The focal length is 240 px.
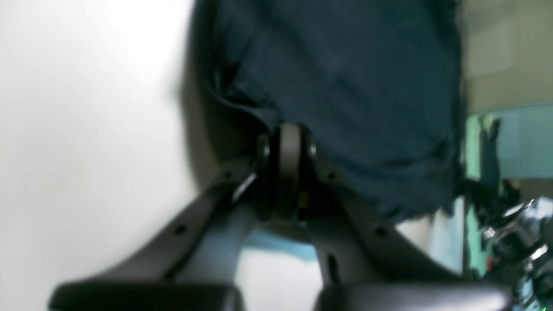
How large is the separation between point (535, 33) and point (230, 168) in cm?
82.6

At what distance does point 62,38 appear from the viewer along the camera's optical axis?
3.47 inches

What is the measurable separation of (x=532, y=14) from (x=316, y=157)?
818 mm

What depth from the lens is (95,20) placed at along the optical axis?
3.77 inches

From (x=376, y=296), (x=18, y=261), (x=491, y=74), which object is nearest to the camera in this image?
(x=376, y=296)

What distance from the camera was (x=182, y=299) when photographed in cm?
3.8

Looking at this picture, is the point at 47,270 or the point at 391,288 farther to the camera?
the point at 47,270

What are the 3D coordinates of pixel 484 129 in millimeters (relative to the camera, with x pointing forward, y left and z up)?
(711, -623, 88)

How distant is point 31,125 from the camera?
0.081 m

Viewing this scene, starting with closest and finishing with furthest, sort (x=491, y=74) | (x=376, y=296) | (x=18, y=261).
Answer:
(x=376, y=296) < (x=18, y=261) < (x=491, y=74)

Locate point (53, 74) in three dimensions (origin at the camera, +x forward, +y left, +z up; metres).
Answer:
(0.086, 0.084, 0.031)

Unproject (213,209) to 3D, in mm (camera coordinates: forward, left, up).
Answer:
(71, 20, -16)

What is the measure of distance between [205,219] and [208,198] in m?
0.010

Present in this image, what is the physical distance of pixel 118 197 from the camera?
0.098 meters

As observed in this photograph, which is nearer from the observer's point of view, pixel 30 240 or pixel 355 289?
pixel 355 289

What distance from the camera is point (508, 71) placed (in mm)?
574

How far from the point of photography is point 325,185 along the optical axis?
8.2 cm

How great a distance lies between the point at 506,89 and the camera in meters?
0.573

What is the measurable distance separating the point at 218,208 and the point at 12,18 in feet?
0.322

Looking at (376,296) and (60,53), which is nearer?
(376,296)

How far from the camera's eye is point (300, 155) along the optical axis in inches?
3.95

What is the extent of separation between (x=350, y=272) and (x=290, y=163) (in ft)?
0.153

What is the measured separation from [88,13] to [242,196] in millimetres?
98
